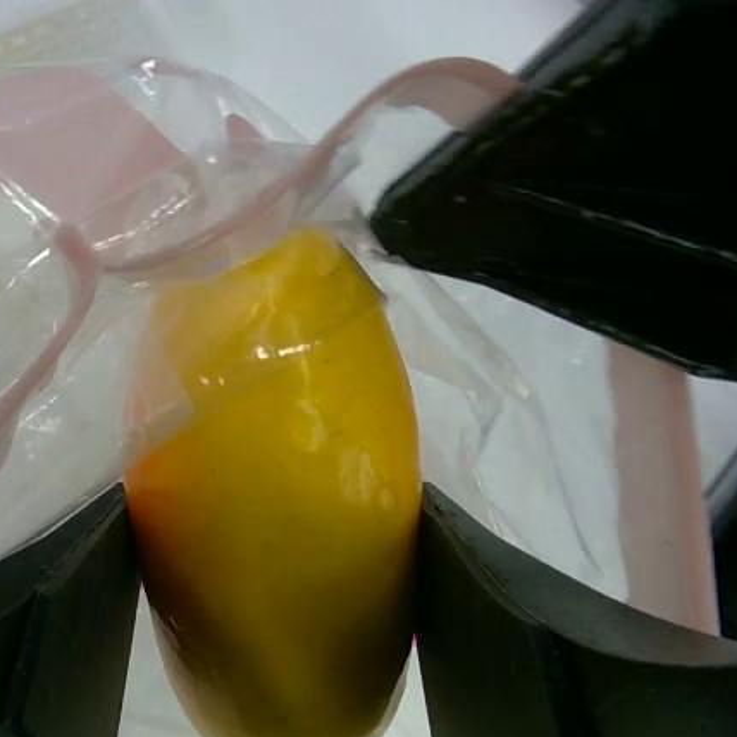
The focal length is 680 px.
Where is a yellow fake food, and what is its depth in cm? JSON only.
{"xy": [272, 512], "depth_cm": 11.1}
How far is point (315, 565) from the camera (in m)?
0.113
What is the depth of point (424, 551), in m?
0.125
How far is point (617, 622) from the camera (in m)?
0.075
